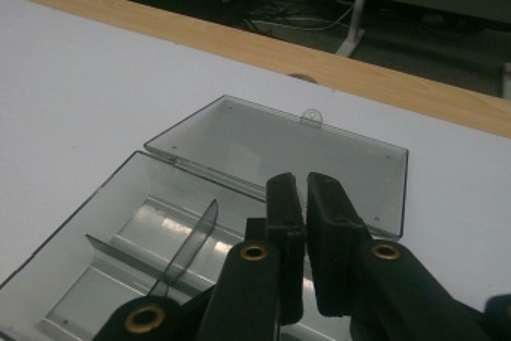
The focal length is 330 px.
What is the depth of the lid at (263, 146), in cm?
27.0
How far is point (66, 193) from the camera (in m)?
0.26
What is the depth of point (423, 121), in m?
0.32
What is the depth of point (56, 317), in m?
0.20
